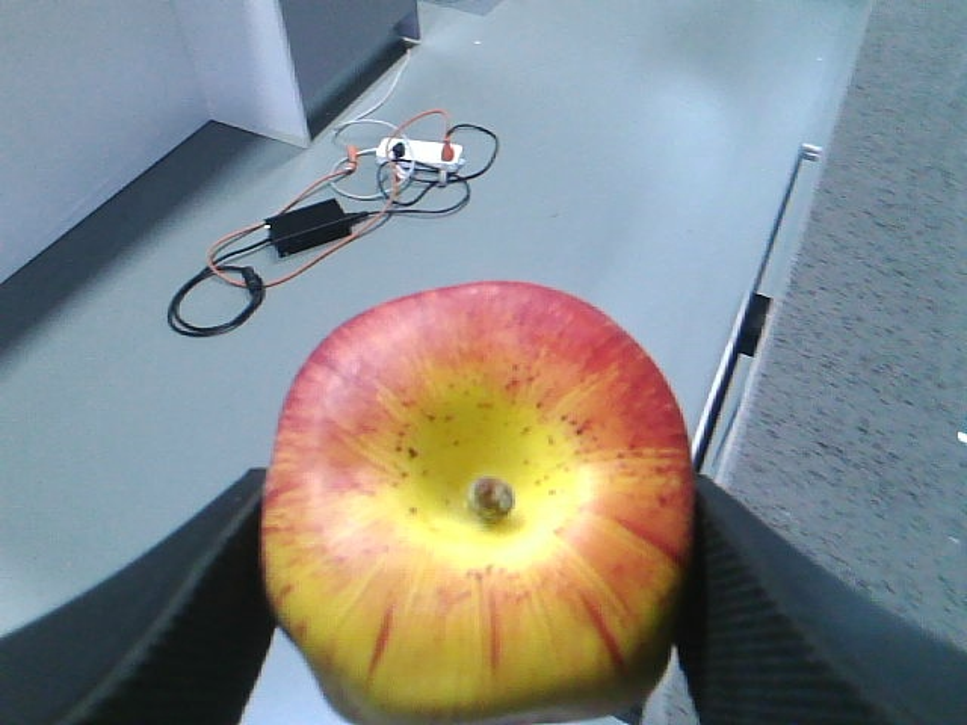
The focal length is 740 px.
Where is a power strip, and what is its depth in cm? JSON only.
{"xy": [395, 150], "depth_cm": 191.0}
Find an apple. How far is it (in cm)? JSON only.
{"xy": [478, 509], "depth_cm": 10.2}
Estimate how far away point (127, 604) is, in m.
0.081
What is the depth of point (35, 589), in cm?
118.9
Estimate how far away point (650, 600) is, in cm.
8.1
